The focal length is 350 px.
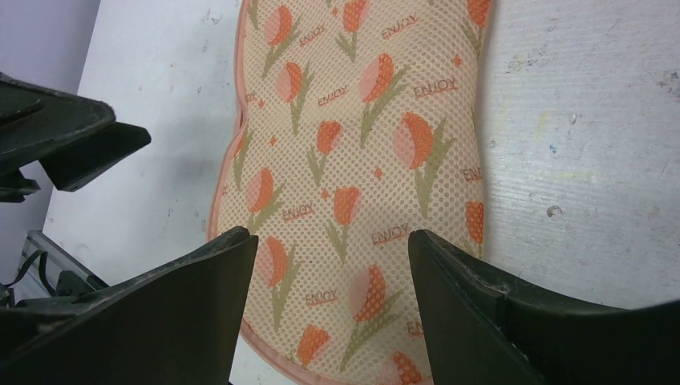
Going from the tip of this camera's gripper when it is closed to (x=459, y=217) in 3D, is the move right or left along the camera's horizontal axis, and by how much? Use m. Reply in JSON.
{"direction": "right", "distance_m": 0.062}

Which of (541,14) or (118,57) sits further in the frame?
(118,57)

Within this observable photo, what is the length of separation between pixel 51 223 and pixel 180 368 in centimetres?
63.0

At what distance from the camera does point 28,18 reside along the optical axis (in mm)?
544

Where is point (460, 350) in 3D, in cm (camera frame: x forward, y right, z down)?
(9.1, 3.3, 4.2)

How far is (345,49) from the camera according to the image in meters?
0.217

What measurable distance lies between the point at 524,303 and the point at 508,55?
0.548 feet

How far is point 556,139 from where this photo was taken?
171 millimetres

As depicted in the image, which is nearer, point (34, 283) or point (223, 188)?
point (223, 188)

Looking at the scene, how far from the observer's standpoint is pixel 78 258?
47.2cm

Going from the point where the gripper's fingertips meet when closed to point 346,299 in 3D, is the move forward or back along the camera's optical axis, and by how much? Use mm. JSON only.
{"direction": "forward", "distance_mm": 40}

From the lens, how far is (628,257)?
0.149 metres

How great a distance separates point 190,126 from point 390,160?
0.845 feet

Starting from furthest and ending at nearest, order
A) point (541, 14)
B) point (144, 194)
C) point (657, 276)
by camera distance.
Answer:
point (144, 194) → point (541, 14) → point (657, 276)

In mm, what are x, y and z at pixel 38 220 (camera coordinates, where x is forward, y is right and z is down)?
(594, -518, 50)

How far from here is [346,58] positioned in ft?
0.705

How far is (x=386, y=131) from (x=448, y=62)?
1.91 inches

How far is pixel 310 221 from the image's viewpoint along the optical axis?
0.694ft

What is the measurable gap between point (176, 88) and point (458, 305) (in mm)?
398

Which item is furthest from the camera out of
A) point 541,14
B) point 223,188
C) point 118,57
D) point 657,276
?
point 118,57

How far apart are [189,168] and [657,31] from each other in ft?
1.168

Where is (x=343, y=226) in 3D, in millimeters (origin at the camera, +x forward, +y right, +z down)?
(199, 4, 20)

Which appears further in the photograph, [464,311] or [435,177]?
[435,177]

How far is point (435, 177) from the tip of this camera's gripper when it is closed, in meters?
0.064

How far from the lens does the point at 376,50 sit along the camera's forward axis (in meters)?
0.203

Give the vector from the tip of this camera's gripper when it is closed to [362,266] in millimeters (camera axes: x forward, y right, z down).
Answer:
(39, 16, 22)

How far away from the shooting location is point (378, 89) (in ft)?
0.647
